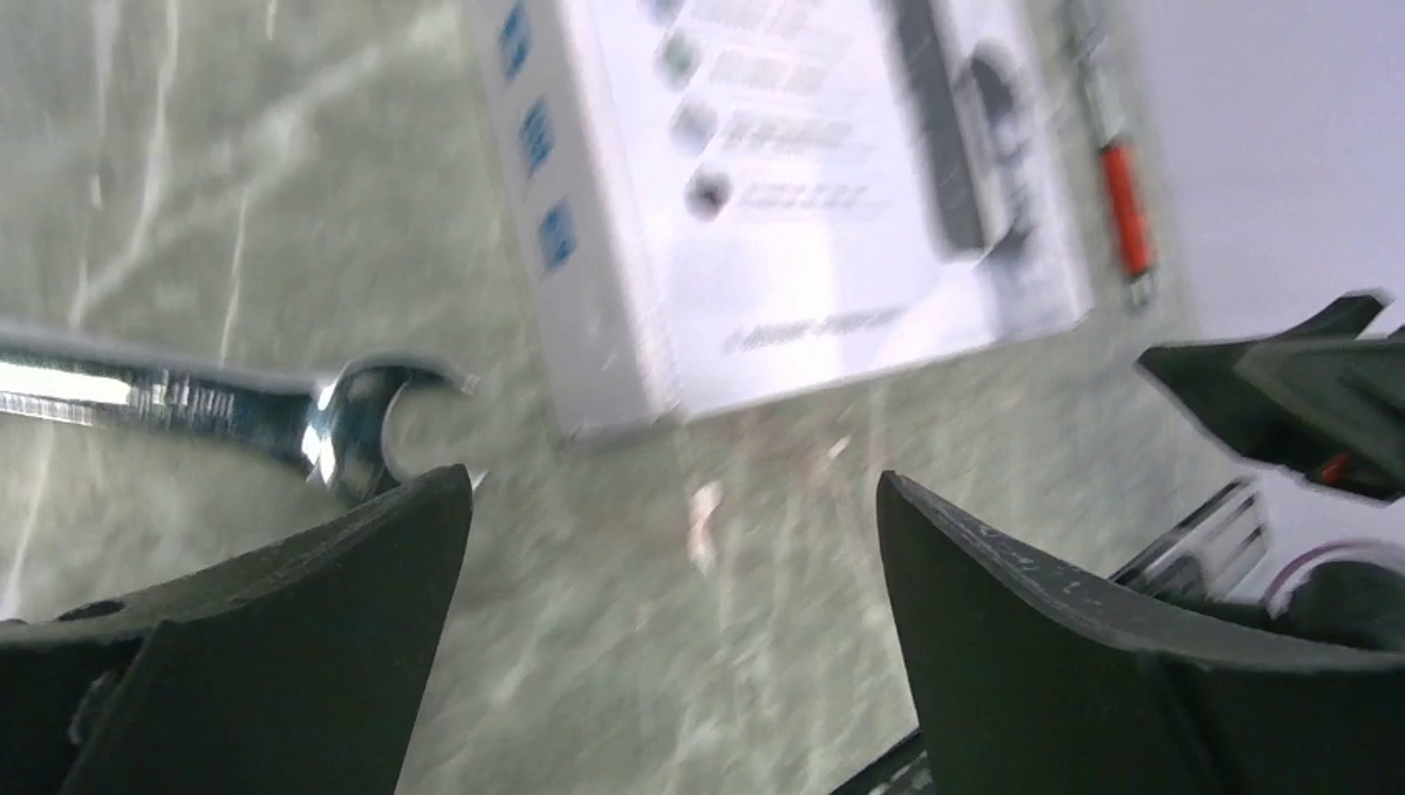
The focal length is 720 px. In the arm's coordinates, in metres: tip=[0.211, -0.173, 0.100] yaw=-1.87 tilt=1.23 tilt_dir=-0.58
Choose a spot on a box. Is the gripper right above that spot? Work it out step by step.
Box: at (782, 173)
Spot straight below the gripper: (494, 513)
Gap right in the image: about 0.060 m
Gap up in the image: about 0.108 m
Image right, in the arm's axes = (cos(yaw), sin(yaw)) = (cos(-1.87), sin(-1.87)) = (-0.295, -0.956)
Image up, in the arm's axes = (-sin(yaw), cos(yaw)) = (0.956, -0.295)
Move = gap right * image right + gap up * image up = 0.060 * (-0.295, -0.956) + 0.108 * (0.956, -0.295) = (0.086, -0.089) m
Goal = tip + move = (0.211, -0.173) + (0.086, -0.089) = (0.297, -0.262) m
Distance to move = sqrt(0.086^2 + (-0.089)^2) = 0.124 m
Lined up (within 0.02 m)? 0.124 >= 0.02, so no
